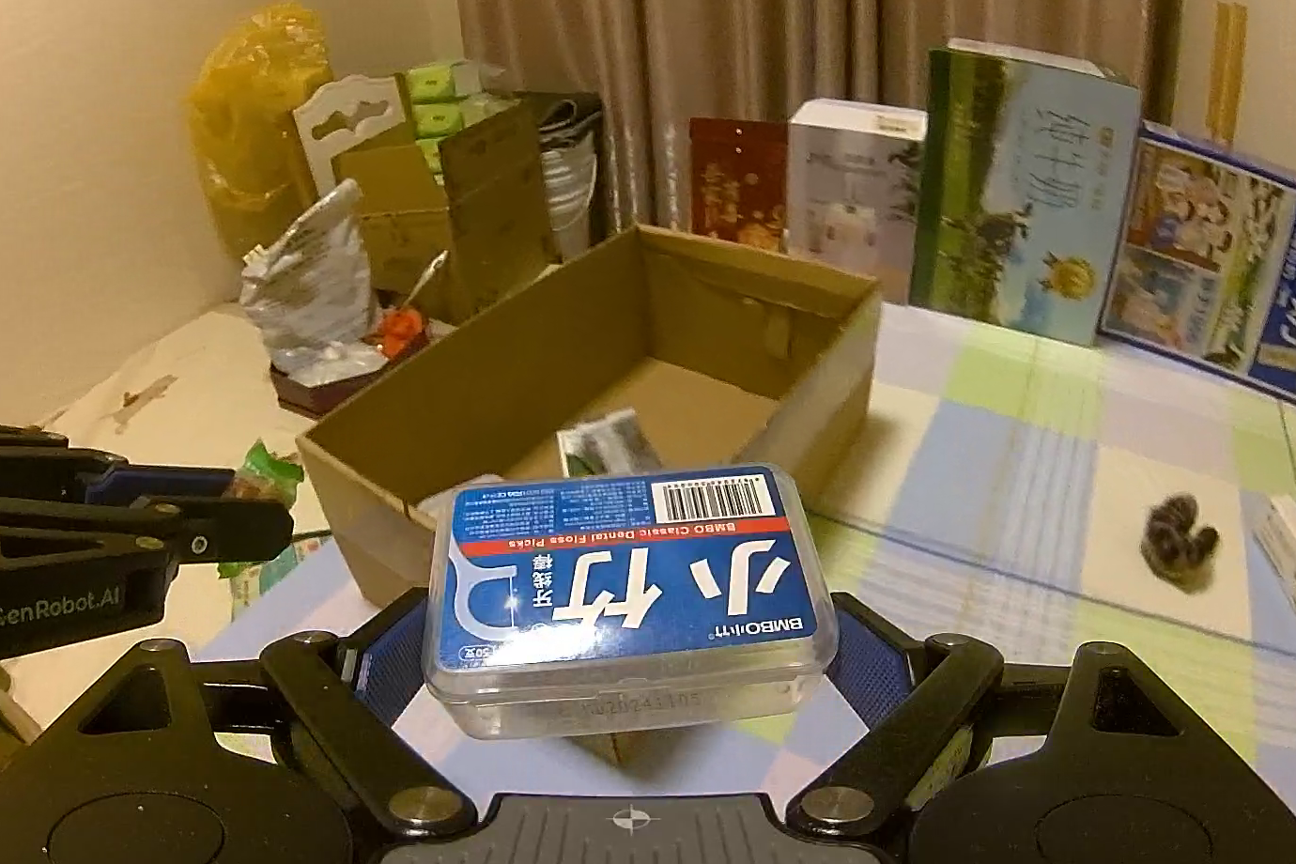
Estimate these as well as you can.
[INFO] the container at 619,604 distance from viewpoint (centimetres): 12.4
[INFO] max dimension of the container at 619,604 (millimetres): 73
